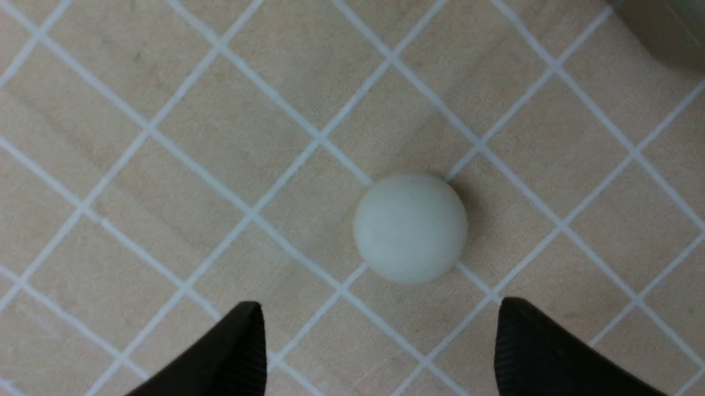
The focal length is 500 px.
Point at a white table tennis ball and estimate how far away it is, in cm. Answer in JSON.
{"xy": [410, 216], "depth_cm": 16.0}
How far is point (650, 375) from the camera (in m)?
0.22
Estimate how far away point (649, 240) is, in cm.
20.5
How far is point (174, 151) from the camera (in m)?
0.19
